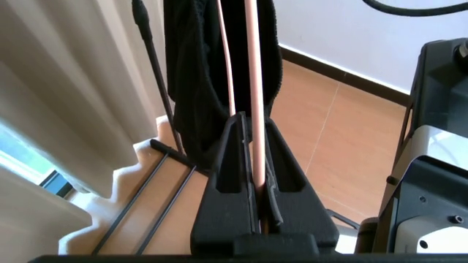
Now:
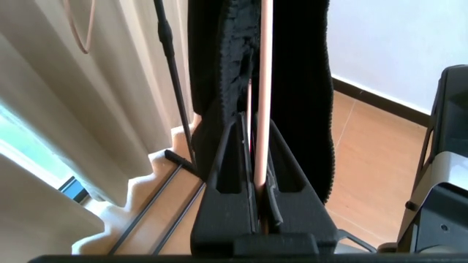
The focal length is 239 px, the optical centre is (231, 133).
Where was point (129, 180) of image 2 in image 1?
[114, 171]
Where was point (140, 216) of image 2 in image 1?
[128, 207]
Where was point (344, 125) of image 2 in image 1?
[329, 107]
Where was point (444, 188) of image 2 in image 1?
[423, 161]
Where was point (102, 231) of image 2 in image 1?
[90, 224]
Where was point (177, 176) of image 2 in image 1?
[164, 165]
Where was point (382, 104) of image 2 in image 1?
[365, 86]
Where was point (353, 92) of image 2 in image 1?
[338, 75]
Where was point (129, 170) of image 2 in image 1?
[114, 161]
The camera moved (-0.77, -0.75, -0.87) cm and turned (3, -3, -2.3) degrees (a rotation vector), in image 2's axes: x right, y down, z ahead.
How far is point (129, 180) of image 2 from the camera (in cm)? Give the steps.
In image 1: (114, 171)
Lens distortion: small
Corrected for the turn = (114, 171) rotated by (-3, 3, 2.3) degrees = (127, 178)
Parallax in x = 127 - 129 = -2 px, too small to triangulate
Depth ~ 125.0 cm
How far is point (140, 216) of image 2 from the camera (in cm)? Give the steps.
In image 1: (128, 207)
Lens distortion: small
Corrected for the turn = (128, 207) rotated by (-3, 3, 2.3) degrees = (138, 215)
Parallax in x = 138 - 140 = -2 px, too small to triangulate
Depth ~ 113.9 cm
